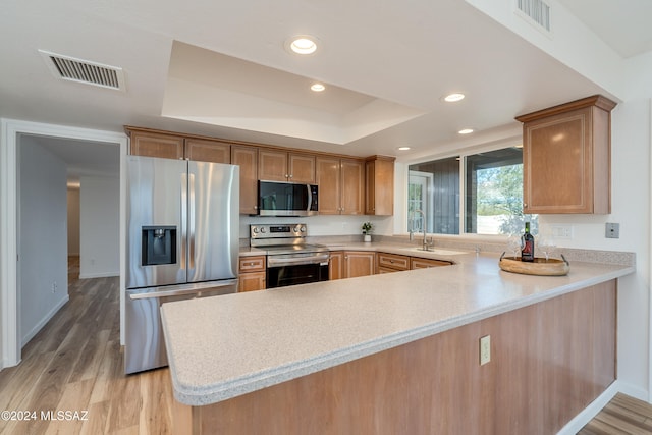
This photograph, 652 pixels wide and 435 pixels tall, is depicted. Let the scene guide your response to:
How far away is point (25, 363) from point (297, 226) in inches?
113

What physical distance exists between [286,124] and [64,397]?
2845 millimetres

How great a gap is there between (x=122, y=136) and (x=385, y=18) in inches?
112

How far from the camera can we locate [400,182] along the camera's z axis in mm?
4352

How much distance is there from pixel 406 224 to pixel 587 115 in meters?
2.47

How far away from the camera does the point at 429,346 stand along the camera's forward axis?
3.77 ft

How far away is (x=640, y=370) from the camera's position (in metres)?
2.12

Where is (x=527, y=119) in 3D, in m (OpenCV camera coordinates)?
(1.64, -0.80, 2.44)

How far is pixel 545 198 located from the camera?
233cm

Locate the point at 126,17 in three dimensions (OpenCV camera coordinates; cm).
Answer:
(-84, -84, 127)

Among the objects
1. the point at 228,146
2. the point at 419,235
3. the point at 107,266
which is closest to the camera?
the point at 228,146

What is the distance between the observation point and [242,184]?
336 centimetres

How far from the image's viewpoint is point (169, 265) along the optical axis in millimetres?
2520

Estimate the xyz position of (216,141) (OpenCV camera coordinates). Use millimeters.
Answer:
(-1161, -810, 3180)

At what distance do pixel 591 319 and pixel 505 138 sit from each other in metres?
1.76

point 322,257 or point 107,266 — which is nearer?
point 322,257

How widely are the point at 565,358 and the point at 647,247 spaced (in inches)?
41.7

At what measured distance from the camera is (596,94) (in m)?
2.02

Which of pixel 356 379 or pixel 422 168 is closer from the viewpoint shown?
pixel 356 379

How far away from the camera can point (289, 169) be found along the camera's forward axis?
3650 mm

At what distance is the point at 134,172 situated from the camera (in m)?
2.41

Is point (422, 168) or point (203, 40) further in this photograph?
point (422, 168)

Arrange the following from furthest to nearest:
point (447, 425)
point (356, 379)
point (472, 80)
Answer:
point (472, 80) → point (447, 425) → point (356, 379)
